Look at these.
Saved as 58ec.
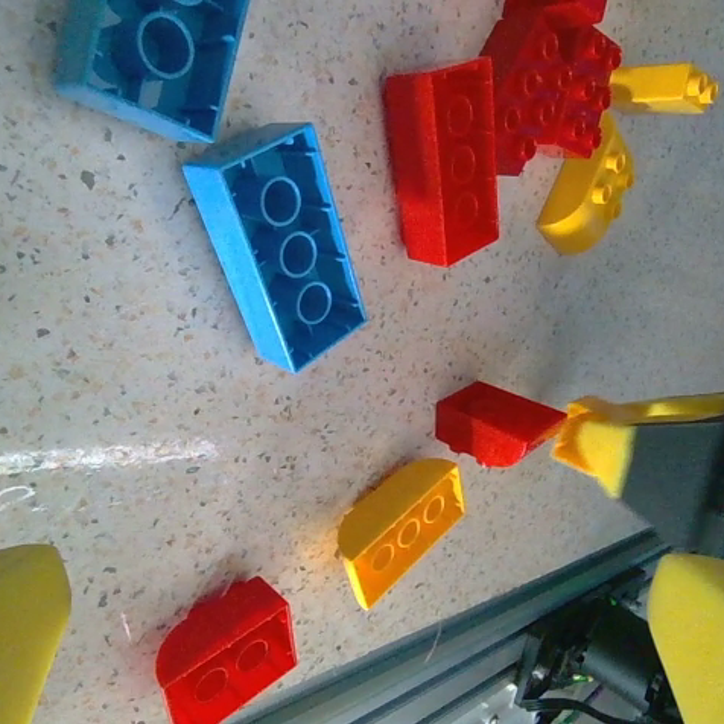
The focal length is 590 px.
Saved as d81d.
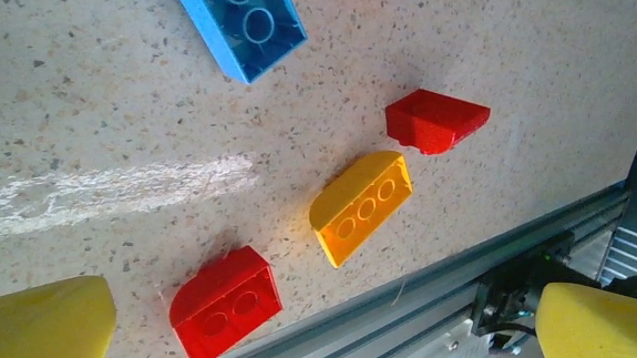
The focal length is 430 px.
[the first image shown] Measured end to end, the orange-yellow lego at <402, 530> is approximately 0.065 m.
